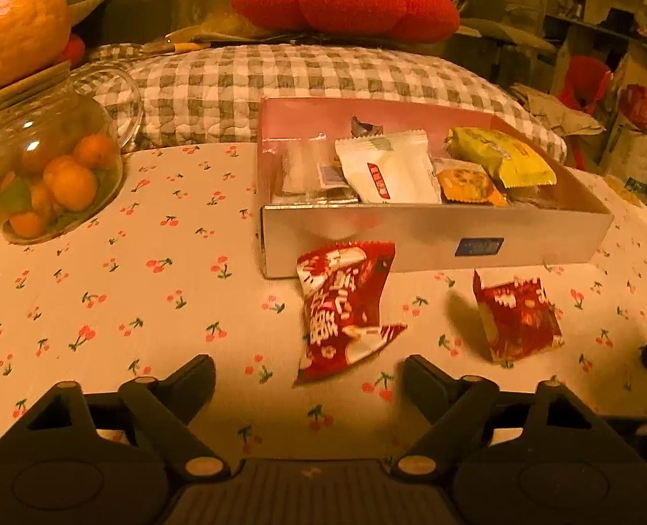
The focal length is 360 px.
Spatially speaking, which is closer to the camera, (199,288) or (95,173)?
(199,288)

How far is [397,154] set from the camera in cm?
22.3

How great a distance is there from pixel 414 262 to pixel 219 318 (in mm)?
113

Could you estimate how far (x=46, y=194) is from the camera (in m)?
0.21

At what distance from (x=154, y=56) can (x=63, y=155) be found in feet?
1.05

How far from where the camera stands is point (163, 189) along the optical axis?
0.888 feet

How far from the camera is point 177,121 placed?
31.8 centimetres

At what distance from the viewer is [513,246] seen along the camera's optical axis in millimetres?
206

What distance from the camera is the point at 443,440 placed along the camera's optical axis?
67 mm

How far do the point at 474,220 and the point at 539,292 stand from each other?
5.8 centimetres

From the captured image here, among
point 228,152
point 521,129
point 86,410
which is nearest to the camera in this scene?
point 86,410

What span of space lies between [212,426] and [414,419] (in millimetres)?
86

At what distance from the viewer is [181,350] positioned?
0.532 feet

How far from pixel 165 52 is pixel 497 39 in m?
1.65

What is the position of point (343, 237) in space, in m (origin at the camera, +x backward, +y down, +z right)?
(-0.185, -0.013, 0.010)

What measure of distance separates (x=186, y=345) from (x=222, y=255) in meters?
0.07

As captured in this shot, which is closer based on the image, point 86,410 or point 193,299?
point 86,410

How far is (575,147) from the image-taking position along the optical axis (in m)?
1.07

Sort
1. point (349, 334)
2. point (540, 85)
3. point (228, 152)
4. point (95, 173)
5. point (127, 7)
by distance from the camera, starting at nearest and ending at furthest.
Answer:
point (349, 334) < point (95, 173) < point (228, 152) < point (127, 7) < point (540, 85)

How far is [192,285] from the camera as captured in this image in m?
0.20

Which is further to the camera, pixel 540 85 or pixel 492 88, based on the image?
pixel 540 85

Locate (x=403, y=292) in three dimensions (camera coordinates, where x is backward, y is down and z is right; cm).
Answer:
(-19.5, 1.6, 4.4)

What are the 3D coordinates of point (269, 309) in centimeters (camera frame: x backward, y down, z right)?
(-18.6, 2.4, -2.8)
